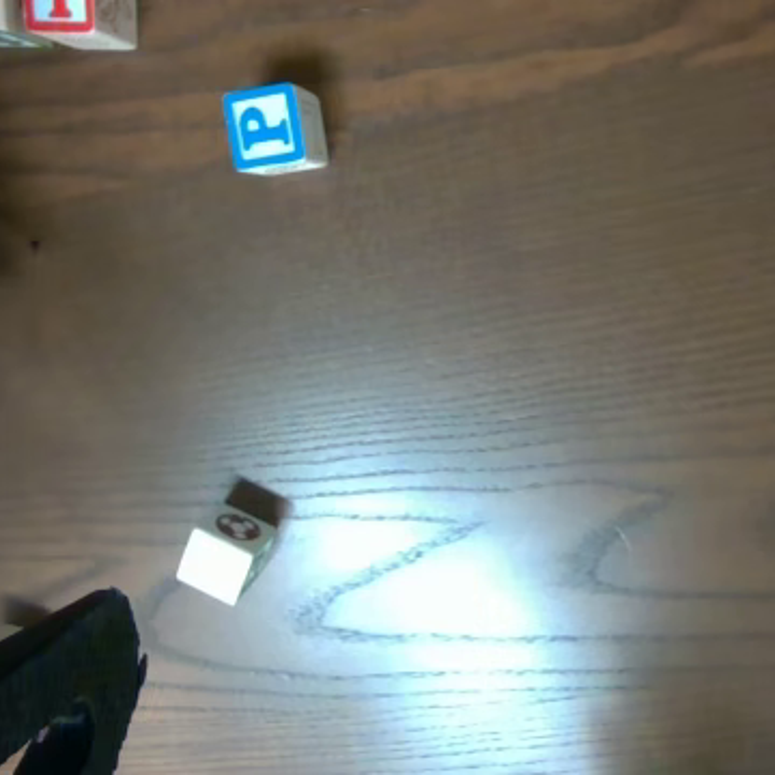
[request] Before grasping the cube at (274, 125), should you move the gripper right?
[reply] no
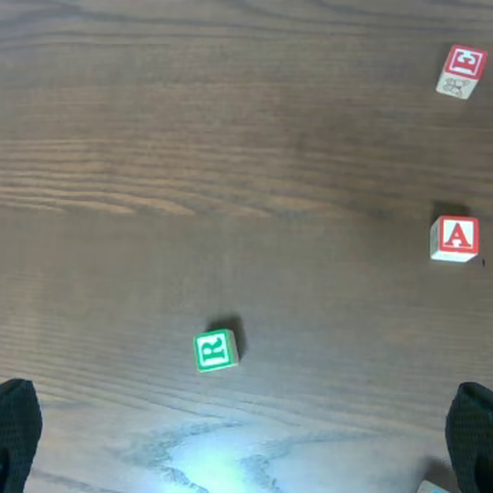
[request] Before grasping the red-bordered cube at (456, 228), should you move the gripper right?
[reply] yes
